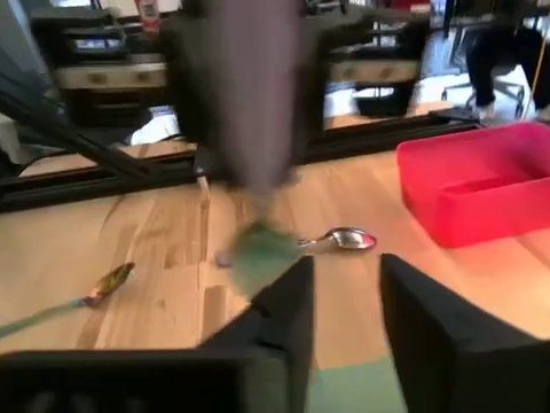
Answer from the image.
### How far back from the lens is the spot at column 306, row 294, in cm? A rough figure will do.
Its depth is about 8 centimetres.

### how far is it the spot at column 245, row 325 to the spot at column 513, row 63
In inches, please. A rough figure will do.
Estimated: 123 inches.

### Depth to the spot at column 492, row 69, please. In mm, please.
Roughly 2537 millimetres.

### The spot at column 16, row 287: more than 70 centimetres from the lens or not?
Nope

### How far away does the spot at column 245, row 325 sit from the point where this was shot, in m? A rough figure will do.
Its depth is about 0.06 metres.

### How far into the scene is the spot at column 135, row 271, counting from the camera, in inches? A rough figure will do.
I'd estimate 16 inches.

